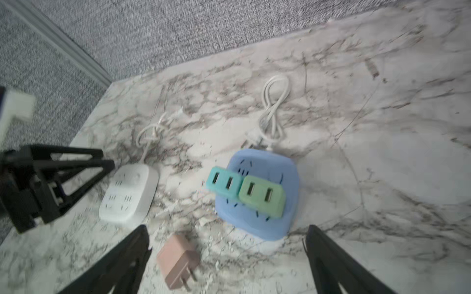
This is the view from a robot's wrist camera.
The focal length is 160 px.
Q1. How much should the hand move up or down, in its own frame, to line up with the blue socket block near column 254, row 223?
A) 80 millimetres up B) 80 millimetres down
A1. B

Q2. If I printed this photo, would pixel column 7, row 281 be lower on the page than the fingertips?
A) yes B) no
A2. A

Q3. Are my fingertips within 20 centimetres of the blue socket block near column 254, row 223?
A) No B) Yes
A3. B

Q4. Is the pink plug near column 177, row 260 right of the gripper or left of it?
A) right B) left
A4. B

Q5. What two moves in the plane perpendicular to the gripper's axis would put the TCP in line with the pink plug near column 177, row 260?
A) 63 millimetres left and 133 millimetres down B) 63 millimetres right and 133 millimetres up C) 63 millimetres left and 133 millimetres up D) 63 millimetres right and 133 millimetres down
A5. A

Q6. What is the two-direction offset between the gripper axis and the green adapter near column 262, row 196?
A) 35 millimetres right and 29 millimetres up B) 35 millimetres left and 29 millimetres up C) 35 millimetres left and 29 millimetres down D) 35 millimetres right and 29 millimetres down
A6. D

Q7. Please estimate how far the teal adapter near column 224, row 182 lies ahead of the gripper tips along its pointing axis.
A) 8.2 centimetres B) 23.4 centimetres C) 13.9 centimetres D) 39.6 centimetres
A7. A

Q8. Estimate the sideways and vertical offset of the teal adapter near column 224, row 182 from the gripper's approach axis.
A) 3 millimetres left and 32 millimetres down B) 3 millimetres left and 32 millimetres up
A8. A

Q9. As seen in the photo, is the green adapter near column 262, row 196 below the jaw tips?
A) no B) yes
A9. A

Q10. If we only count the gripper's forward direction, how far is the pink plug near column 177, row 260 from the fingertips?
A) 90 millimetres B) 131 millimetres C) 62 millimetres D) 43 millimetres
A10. C

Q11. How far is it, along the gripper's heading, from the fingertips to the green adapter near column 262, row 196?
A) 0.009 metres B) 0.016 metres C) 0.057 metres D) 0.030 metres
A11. C

